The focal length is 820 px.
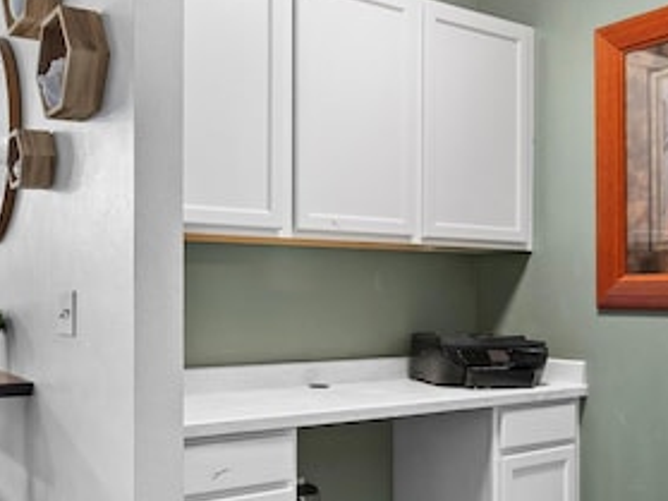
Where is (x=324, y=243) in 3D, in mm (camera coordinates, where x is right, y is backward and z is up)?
(-39, -2786, 20)

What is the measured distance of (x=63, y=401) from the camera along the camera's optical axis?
6.89 feet

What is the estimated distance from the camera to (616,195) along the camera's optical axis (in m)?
2.96

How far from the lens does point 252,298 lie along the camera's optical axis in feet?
9.43

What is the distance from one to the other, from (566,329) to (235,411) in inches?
56.3

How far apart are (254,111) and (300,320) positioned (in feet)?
2.77

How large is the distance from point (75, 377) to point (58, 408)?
172mm

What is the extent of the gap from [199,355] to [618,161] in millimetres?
1597

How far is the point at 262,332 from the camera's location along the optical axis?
114 inches

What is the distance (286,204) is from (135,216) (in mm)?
861

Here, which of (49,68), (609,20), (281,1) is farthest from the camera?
(609,20)

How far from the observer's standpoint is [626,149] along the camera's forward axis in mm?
2952

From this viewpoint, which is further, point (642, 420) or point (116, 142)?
point (642, 420)

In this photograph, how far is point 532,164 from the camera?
3256 millimetres

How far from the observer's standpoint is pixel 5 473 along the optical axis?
265 centimetres

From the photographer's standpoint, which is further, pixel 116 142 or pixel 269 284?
pixel 269 284

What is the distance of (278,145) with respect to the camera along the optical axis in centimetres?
255

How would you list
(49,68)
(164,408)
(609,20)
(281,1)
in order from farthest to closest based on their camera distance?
1. (609,20)
2. (281,1)
3. (49,68)
4. (164,408)

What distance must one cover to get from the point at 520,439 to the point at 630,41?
4.61 ft

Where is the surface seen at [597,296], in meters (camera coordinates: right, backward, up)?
(0.93, -3.01, -0.17)

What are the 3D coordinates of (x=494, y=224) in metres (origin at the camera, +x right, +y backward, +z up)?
(0.59, -3.13, 0.09)

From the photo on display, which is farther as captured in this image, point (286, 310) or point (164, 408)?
point (286, 310)

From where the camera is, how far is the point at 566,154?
10.4ft
